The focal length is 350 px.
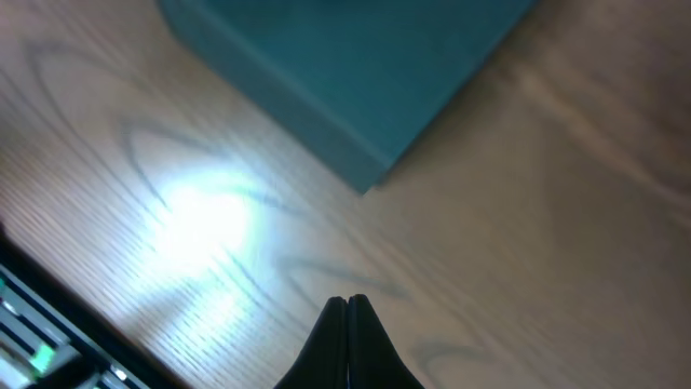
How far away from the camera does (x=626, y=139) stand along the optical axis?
267 millimetres

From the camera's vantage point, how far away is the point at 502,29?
194 millimetres

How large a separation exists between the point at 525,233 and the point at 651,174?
103mm

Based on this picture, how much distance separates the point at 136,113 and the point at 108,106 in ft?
0.094

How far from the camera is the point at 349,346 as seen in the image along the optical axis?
6.9 centimetres

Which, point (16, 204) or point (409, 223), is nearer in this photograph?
point (409, 223)

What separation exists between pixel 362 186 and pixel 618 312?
22.8cm

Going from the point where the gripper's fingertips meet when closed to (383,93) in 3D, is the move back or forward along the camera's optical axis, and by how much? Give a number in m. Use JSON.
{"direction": "forward", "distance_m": 0.107}

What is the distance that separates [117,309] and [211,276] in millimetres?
102

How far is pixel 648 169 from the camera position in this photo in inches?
10.51

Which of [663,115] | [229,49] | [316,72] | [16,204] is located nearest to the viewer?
[316,72]

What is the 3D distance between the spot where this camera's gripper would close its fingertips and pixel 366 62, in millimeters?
152

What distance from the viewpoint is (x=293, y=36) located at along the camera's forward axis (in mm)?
200

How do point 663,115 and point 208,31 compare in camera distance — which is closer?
point 208,31

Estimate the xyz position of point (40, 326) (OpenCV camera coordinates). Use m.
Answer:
(-0.284, 0.126, 0.327)

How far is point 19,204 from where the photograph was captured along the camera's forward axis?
1.091 ft

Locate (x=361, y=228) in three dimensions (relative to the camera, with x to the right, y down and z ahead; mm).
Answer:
(16, 30, 296)

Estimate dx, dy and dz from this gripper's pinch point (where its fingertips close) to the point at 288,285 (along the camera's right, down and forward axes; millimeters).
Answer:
(-47, 47, 212)

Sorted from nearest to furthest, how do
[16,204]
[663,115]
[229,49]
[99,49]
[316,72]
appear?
[316,72], [229,49], [663,115], [99,49], [16,204]

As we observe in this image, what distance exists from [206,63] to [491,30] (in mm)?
225

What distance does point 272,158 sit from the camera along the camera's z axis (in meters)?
0.300

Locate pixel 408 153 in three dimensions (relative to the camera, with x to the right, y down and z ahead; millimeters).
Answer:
(54, -32, 287)

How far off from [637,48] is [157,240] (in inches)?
16.69

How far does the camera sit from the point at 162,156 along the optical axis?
1.023ft

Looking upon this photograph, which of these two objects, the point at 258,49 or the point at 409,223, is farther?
the point at 409,223

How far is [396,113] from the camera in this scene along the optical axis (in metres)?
0.204

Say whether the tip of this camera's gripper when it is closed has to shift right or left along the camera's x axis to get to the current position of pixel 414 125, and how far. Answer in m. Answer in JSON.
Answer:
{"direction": "right", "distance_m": 0.042}
